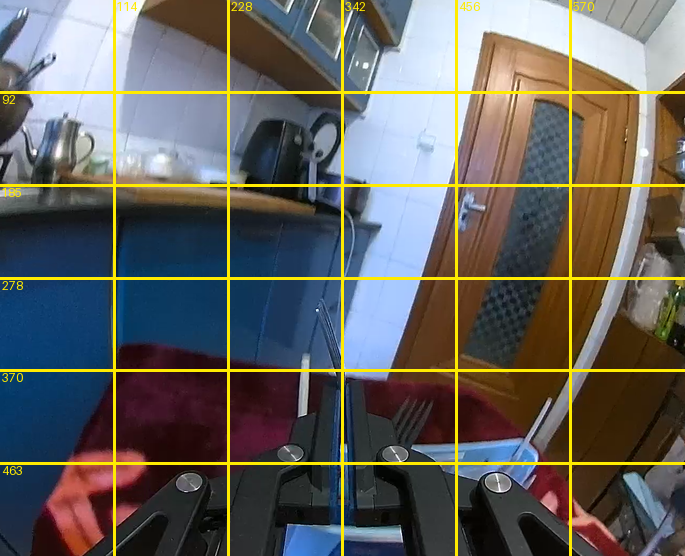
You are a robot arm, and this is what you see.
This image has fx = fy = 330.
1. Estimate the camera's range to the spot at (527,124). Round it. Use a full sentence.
Seen from the camera, the spot at (527,124) lies at a depth of 120 cm.
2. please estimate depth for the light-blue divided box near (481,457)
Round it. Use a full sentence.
The scene depth at the light-blue divided box near (481,457) is 21 cm.
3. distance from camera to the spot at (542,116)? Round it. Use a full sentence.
The camera is separated from the spot at (542,116) by 117 cm.
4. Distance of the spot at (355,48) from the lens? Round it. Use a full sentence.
The camera is separated from the spot at (355,48) by 115 cm.
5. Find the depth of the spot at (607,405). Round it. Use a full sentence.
The camera is separated from the spot at (607,405) by 86 cm.
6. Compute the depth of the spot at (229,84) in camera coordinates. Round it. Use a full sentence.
The z-distance from the camera to the spot at (229,84) is 103 cm.
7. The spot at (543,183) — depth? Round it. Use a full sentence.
The z-distance from the camera to the spot at (543,183) is 122 cm.
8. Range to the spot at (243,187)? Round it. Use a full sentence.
From the lens, the spot at (243,187) is about 106 cm away.
